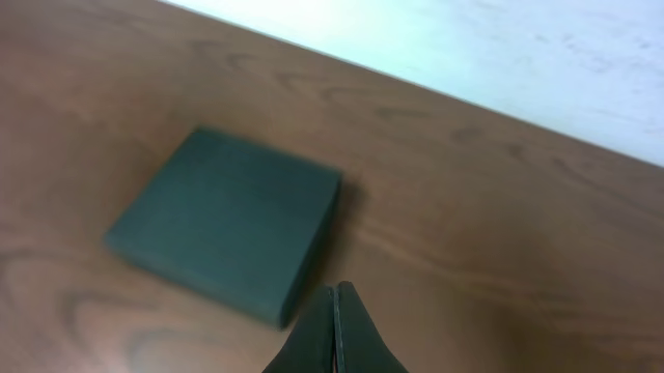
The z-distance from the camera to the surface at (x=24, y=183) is 18.4 inches.
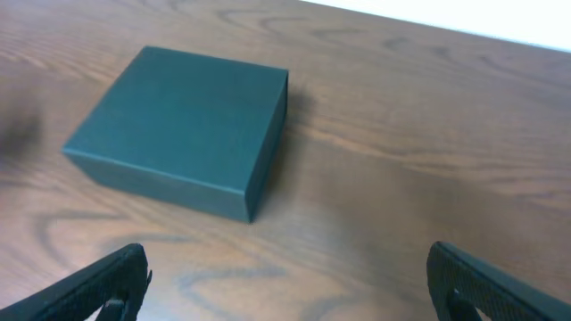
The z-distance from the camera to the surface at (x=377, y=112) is 17.3 inches.
